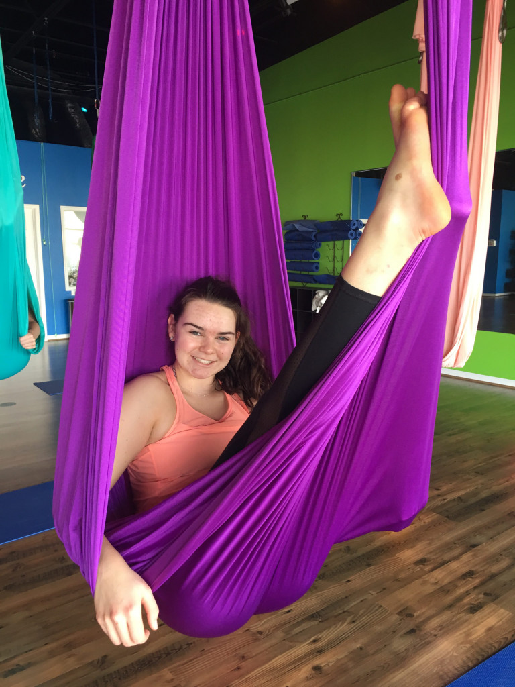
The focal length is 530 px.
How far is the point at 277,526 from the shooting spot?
1015 mm

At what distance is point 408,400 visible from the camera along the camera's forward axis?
1.16 meters

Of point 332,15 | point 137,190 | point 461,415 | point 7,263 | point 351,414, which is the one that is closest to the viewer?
point 137,190

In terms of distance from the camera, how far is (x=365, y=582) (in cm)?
166

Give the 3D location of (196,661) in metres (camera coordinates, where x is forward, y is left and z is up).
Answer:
(1.33, 0.15, -0.80)

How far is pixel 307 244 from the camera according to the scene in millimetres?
5230

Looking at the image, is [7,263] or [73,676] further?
[7,263]

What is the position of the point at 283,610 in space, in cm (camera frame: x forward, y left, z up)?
(154, -8, -78)

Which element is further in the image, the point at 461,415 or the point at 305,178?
the point at 305,178

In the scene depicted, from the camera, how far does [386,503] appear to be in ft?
4.11

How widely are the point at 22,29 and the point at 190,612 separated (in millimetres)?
5670

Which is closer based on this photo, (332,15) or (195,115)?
(195,115)

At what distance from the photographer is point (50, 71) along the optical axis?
573 centimetres

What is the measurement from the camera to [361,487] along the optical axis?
122 cm

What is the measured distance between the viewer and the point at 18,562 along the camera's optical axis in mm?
1740

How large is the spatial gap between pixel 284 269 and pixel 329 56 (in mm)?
4376

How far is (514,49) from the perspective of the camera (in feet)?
12.2

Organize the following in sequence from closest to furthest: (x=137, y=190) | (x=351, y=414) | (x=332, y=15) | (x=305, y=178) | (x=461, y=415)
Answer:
1. (x=137, y=190)
2. (x=351, y=414)
3. (x=461, y=415)
4. (x=332, y=15)
5. (x=305, y=178)

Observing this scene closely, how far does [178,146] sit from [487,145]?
215 centimetres

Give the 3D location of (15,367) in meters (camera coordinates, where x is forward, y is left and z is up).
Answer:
(2.63, 1.21, -0.12)

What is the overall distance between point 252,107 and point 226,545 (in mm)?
1110

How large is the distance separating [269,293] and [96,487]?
0.80 m

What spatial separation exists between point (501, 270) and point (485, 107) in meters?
1.77
